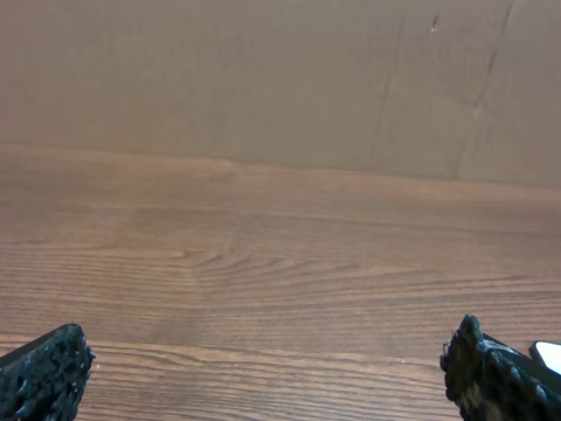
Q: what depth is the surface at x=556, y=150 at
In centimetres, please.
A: Approximately 62.1 cm
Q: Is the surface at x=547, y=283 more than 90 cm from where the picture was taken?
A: No
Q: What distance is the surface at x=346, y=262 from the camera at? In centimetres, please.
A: Approximately 41.2 cm
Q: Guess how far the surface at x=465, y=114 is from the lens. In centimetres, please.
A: Approximately 59.4 cm
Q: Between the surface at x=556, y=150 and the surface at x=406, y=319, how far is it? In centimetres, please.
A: Approximately 48.0 cm
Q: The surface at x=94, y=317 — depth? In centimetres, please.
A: Approximately 31.3 cm
